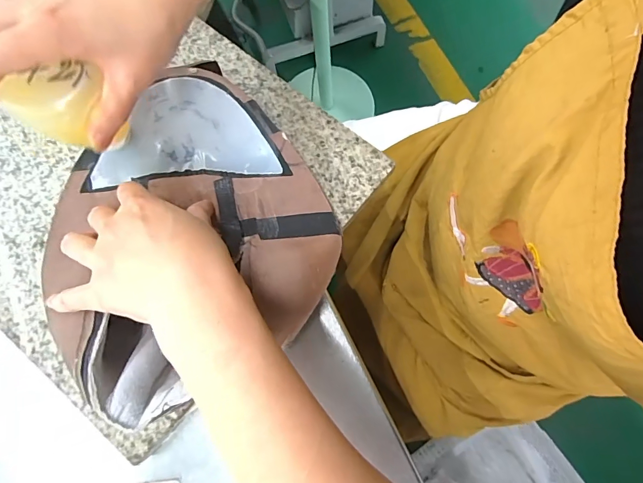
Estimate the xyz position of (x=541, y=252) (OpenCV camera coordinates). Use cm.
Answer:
(11.9, 0.6, 19.7)

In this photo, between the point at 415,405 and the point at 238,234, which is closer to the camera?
the point at 238,234

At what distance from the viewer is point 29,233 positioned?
1.030 feet

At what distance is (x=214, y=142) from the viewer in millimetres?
307

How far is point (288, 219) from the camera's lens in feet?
0.946

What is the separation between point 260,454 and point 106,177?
25.0 cm

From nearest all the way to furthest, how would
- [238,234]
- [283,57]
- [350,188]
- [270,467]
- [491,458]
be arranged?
1. [270,467]
2. [238,234]
3. [350,188]
4. [491,458]
5. [283,57]

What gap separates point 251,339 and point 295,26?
116.3 centimetres

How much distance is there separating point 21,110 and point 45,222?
0.119 m

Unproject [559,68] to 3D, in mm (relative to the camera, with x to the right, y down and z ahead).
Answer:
(123, -89, 188)

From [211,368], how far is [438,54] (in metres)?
1.396

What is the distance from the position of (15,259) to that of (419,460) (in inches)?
28.88

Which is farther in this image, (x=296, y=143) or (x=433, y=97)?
(x=433, y=97)

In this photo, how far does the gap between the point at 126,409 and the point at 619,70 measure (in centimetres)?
29.2

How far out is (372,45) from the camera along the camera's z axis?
125.2 cm

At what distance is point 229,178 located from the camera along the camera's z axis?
299 millimetres

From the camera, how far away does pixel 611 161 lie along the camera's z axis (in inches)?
6.15

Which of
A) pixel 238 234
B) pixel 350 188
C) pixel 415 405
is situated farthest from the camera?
pixel 415 405

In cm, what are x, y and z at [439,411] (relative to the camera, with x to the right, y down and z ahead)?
(13.8, 19.8, 43.1)

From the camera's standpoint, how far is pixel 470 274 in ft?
1.004

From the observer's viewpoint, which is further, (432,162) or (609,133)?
(432,162)

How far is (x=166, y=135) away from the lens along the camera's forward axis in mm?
316

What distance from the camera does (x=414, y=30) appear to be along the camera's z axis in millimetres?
1278
